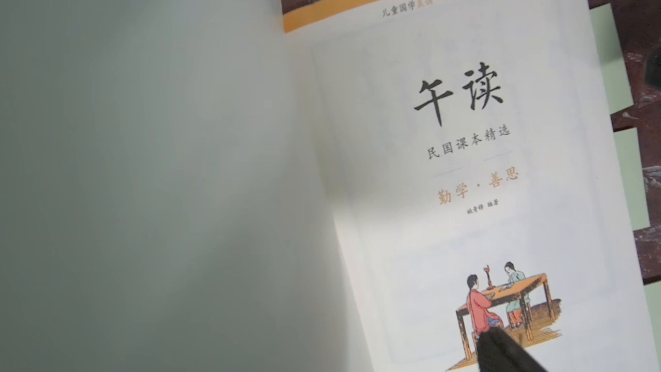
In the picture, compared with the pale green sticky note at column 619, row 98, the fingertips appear lower.
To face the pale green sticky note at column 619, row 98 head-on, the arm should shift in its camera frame up.
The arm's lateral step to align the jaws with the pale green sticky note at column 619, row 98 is 15 cm to the right.
